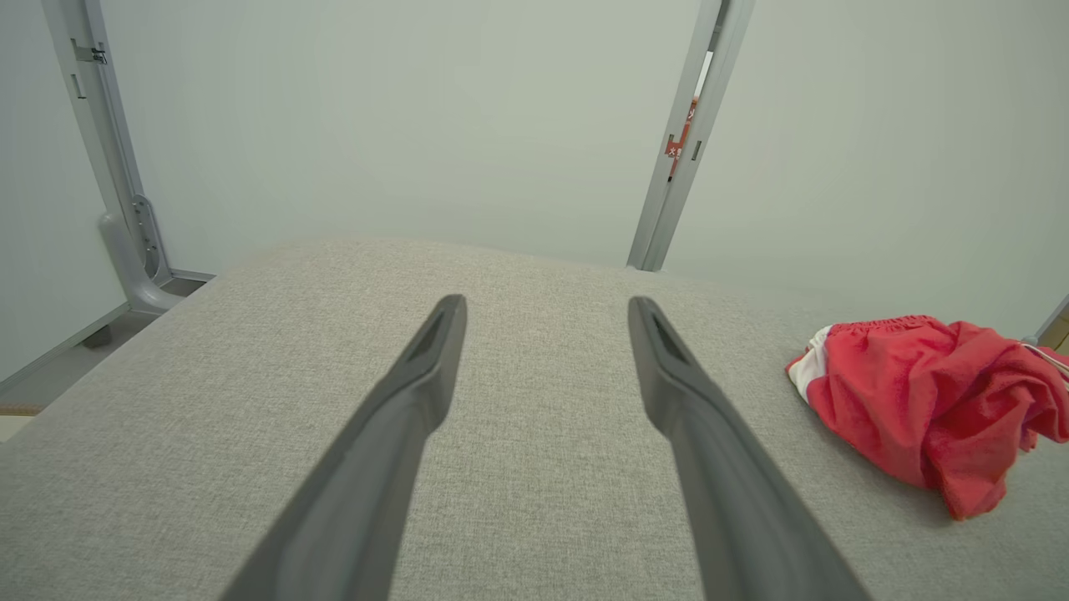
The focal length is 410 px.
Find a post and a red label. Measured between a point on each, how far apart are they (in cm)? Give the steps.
Post: at (664, 217), depth ≈ 78.9 cm
Red label: at (673, 148), depth ≈ 72.5 cm
Difference across the image ≈ 11.4 cm
Depth difference = 78.9 − 72.5 = 6.4 cm
Total distance = √(difference across the image² + depth difference²) = √(11.4² + 6.4²) = 13.1 cm
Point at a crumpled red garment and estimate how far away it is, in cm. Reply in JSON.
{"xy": [918, 400], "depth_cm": 24.1}
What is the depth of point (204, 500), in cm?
19.8
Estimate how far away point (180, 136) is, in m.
0.73
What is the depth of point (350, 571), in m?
0.05
